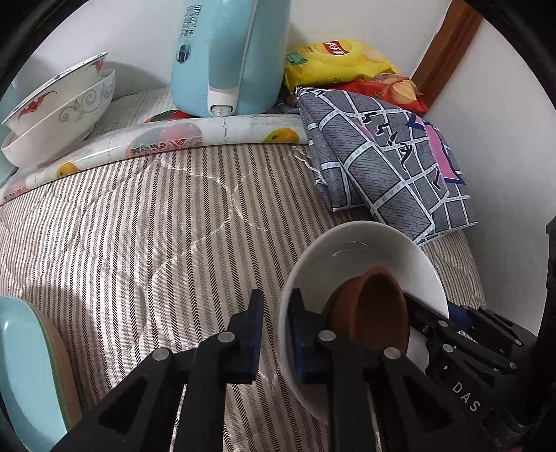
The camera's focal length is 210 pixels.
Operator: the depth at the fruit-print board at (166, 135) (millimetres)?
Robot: 167 mm from the camera.
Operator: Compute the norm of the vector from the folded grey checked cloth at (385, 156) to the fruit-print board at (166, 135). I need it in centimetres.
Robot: Roughly 19.9 cm.
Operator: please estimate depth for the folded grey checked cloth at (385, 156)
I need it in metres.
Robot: 0.151 m.
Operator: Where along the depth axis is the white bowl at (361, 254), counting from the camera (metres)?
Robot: Roughly 0.134 m from the viewpoint.
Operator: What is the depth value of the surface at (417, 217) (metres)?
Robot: Around 0.139 m.
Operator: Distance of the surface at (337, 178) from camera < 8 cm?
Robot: no
